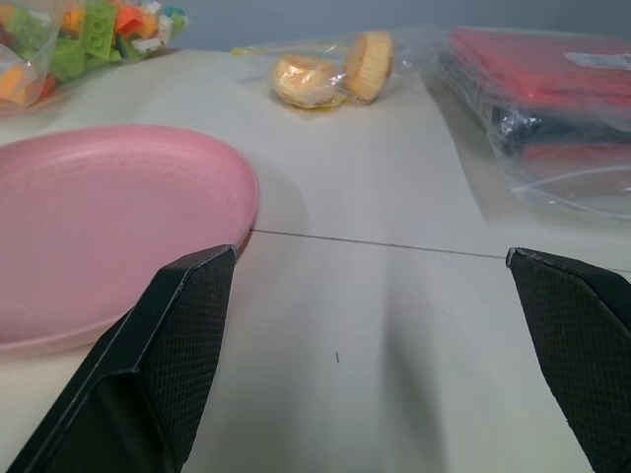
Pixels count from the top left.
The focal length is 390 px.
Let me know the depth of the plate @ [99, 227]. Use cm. Approximately 23.1 cm
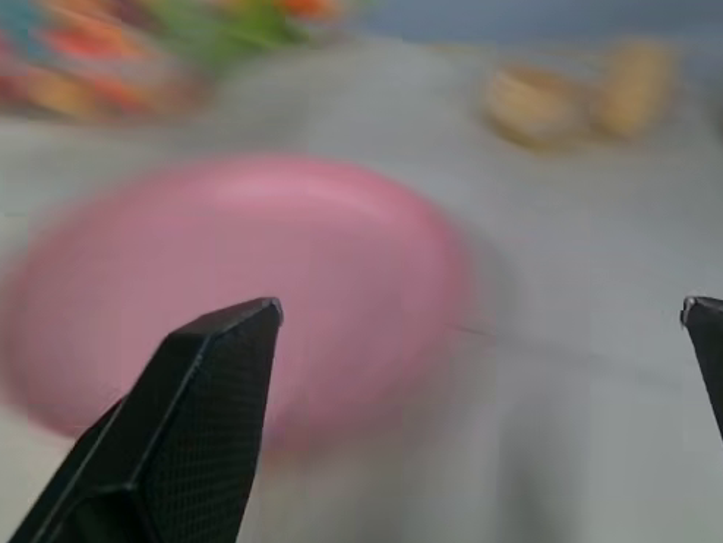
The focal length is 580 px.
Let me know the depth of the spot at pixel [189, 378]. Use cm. Approximately 6.9 cm
